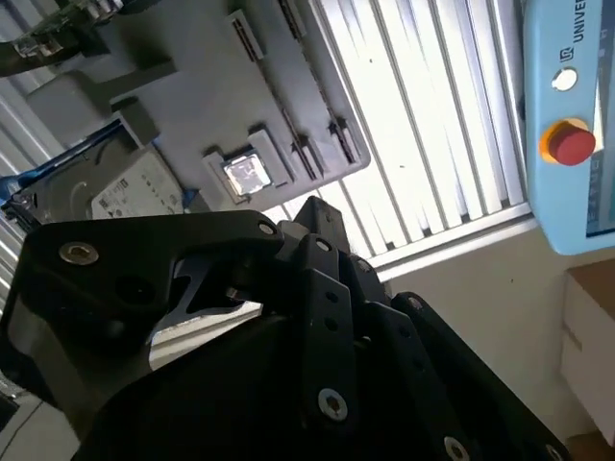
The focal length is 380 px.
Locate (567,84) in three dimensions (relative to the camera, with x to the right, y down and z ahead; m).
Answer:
(0.196, -0.109, 0.283)

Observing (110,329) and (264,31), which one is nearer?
(110,329)

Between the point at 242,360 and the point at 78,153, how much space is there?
0.242 meters

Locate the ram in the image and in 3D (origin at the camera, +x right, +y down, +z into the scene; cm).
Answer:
[247,174], at (-5.3, -5.0, 34.0)

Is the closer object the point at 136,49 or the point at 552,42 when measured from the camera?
the point at 552,42

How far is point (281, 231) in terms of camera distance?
112 millimetres

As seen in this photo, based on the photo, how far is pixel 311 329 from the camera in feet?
0.252

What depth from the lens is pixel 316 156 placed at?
13.28 inches

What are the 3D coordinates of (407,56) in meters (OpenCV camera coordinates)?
(0.082, -0.141, 0.305)

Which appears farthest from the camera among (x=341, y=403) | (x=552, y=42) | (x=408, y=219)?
(x=408, y=219)

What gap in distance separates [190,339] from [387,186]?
0.995ft

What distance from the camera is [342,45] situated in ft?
0.991

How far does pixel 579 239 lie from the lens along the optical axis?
351 mm

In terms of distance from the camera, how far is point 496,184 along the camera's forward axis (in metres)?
0.364

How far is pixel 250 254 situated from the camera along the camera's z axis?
0.336ft

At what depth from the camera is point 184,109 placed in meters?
0.322

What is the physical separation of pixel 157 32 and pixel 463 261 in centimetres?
42.7

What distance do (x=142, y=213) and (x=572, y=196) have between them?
36.1 centimetres
